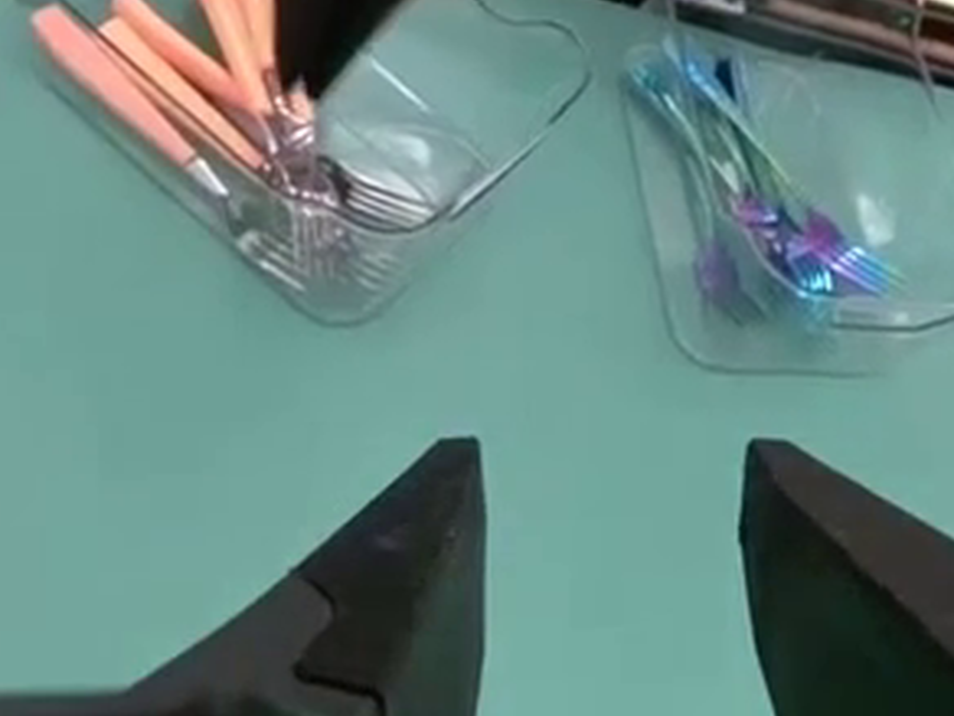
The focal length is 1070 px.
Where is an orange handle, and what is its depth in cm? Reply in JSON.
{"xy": [93, 67], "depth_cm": 54.4}
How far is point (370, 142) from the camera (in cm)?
58.2
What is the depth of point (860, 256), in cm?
64.3
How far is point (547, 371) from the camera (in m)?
0.55
